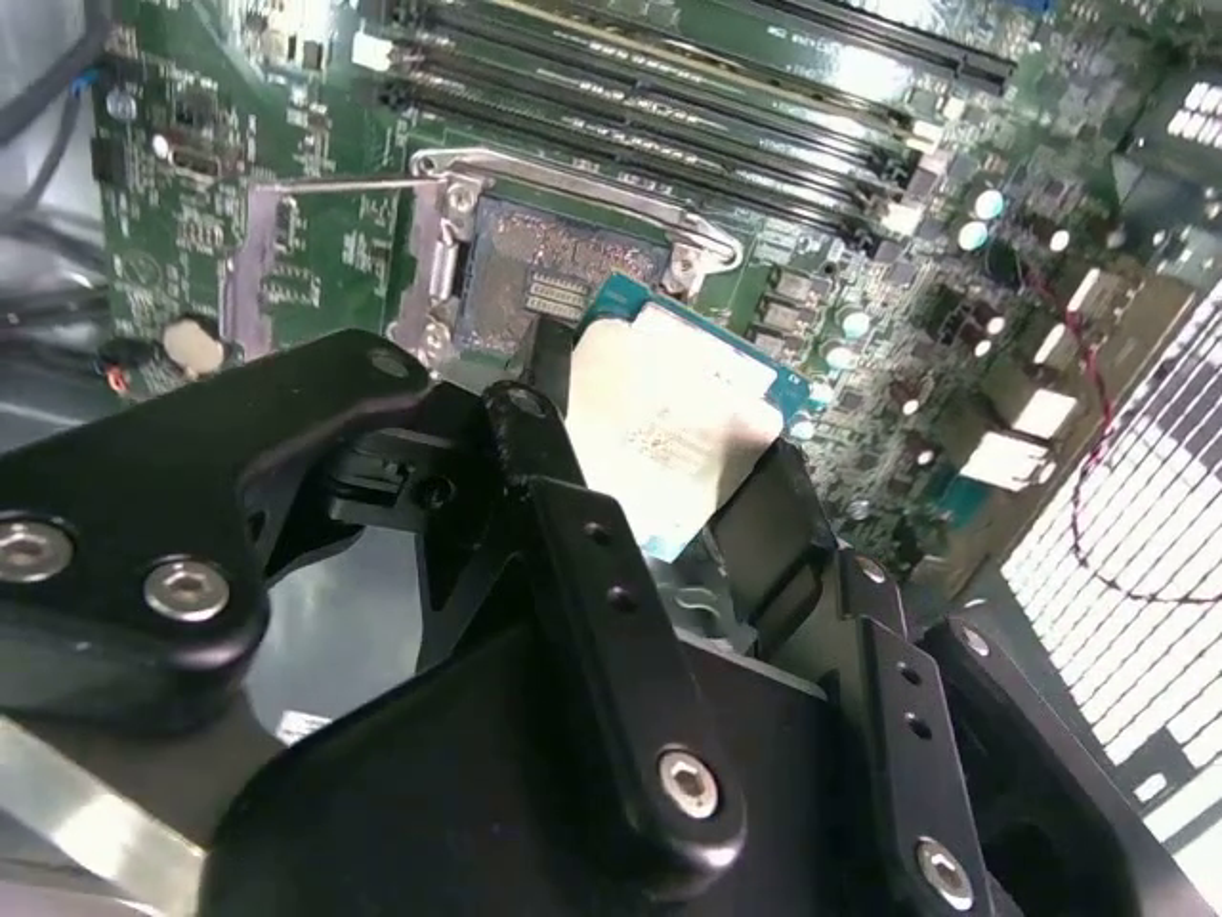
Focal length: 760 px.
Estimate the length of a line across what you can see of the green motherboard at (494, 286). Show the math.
True span ≈ 31.8 cm
Edges: (111, 286), (1131, 286)
Span in the image = 1131 - 111 = 1020 px
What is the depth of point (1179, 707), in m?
0.176
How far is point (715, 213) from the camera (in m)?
0.227
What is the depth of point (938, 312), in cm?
24.1
